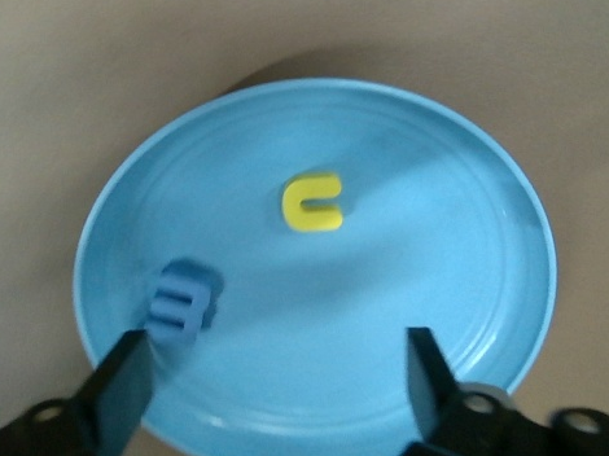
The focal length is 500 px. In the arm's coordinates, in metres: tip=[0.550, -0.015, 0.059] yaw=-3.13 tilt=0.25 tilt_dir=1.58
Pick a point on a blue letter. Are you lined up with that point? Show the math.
Blue letter: at (180, 302)
Spot straight below the gripper: (286, 245)
Error right in the image: about -0.047 m
Error up in the image: about -0.024 m
Image right, in the arm's axes = (cos(yaw), sin(yaw)) = (cos(-3.13), sin(-3.13)) = (-1.000, -0.012)
Image up, in the arm's axes = (-sin(yaw), cos(yaw)) = (0.012, -1.000)
Move = error right * image right + error up * image up = -0.047 * (-1.000, -0.012) + (-0.024) * (0.012, -1.000) = (0.047, 0.025) m
Goal = tip + move = (0.550, -0.015) + (0.047, 0.025) = (0.597, 0.010) m
Length of the move = sqrt(0.047^2 + 0.025^2) = 0.053 m
Lined up (within 0.02 m)? 0.053 >= 0.02, so no
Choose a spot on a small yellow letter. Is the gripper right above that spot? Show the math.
Small yellow letter: at (309, 200)
Spot straight below the gripper: (286, 245)
Error right in the image: about 0.010 m
Error up in the image: about 0.023 m
Image right, in the arm's axes = (cos(yaw), sin(yaw)) = (cos(-3.13), sin(-3.13)) = (-1.000, -0.012)
Image up, in the arm's axes = (-sin(yaw), cos(yaw)) = (0.012, -1.000)
Move = error right * image right + error up * image up = 0.010 * (-1.000, -0.012) + 0.023 * (0.012, -1.000) = (-0.010, -0.023) m
Goal = tip + move = (0.550, -0.015) + (-0.010, -0.023) = (0.540, -0.038) m
Length of the move = sqrt((-0.010)^2 + (-0.023)^2) = 0.025 m
Lined up (within 0.02 m)? 0.025 >= 0.02, so no
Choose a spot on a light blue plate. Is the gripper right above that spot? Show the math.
Light blue plate: at (439, 235)
Spot straight below the gripper: (286, 245)
Error right in the image: about 0.067 m
Error up in the image: about 0.004 m
Image right, in the arm's axes = (cos(yaw), sin(yaw)) = (cos(-3.13), sin(-3.13)) = (-1.000, -0.012)
Image up, in the arm's axes = (-sin(yaw), cos(yaw)) = (0.012, -1.000)
Move = error right * image right + error up * image up = 0.067 * (-1.000, -0.012) + 0.004 * (0.012, -1.000) = (-0.067, -0.005) m
Goal = tip + move = (0.550, -0.015) + (-0.067, -0.005) = (0.483, -0.020) m
Length of the move = sqrt((-0.067)^2 + (-0.005)^2) = 0.067 m
Lined up (within 0.02 m)? 0.067 >= 0.02, so no
